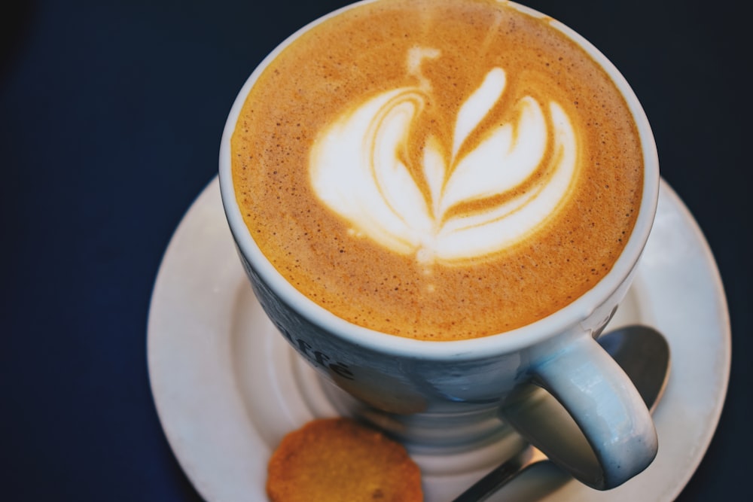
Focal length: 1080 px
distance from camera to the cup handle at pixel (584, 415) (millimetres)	252
